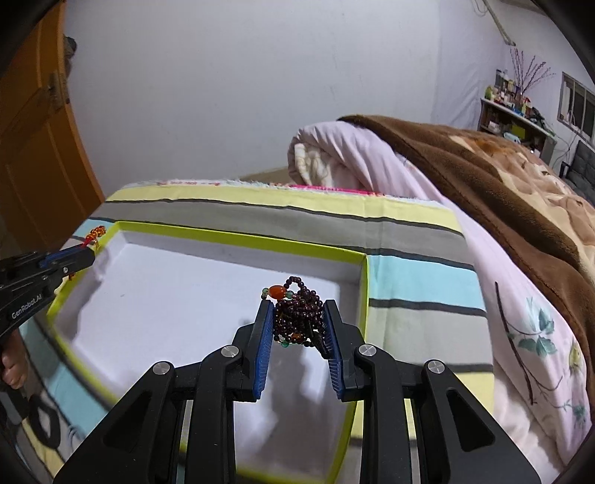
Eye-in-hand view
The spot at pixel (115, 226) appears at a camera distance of 21 centimeters.
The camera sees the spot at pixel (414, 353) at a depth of 13 centimeters.
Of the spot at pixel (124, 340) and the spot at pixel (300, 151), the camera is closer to the spot at pixel (124, 340).
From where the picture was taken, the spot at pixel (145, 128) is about 84 centimeters away.
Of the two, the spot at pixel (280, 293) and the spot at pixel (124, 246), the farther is the spot at pixel (124, 246).
